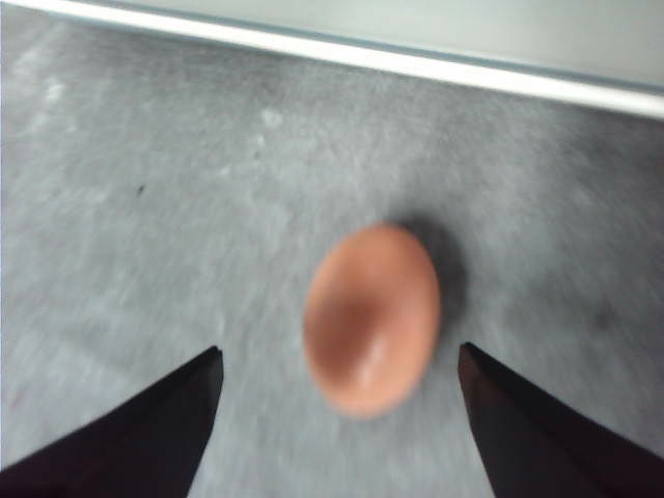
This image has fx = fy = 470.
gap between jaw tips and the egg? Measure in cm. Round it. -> The egg is 2 centimeters away.
